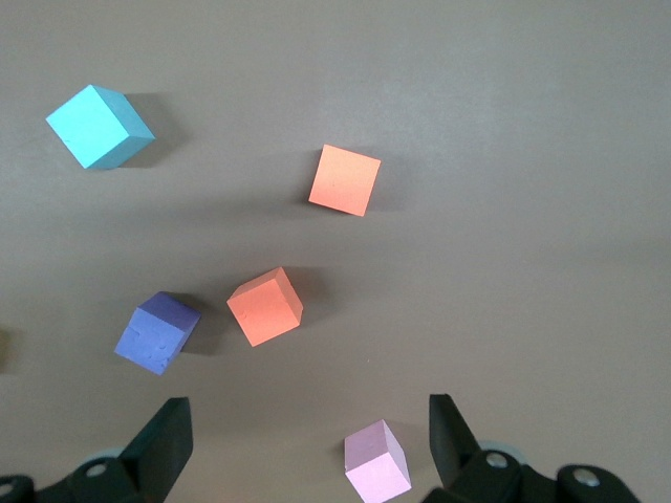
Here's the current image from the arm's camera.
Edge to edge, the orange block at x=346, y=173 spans 57 mm.
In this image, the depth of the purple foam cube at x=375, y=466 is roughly 477 mm.
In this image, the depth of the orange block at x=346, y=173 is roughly 406 mm.
